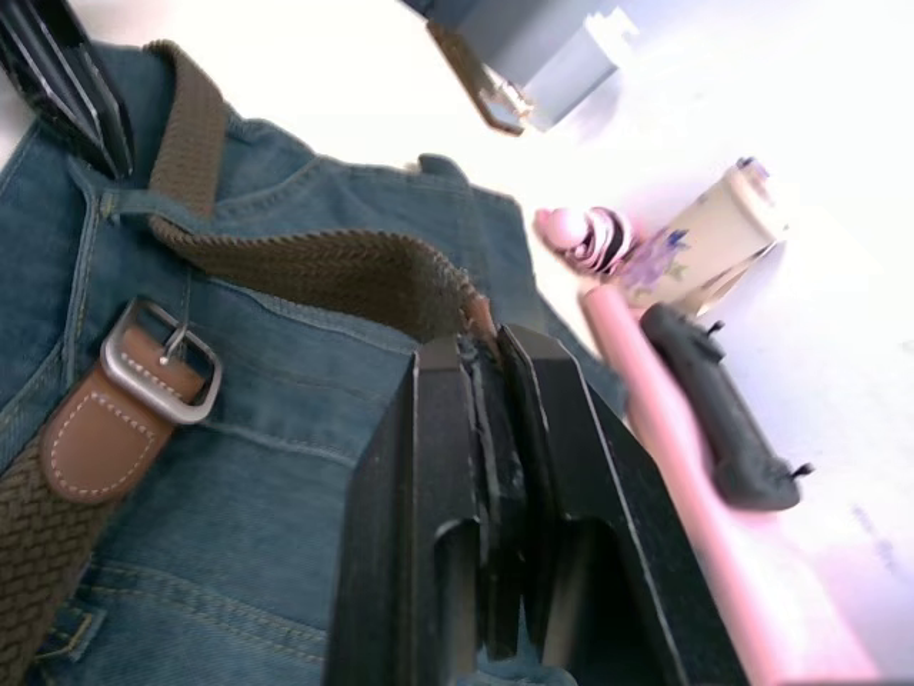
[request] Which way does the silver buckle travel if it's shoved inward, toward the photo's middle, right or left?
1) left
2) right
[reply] 2)
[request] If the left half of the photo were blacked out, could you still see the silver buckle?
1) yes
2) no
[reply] 2)
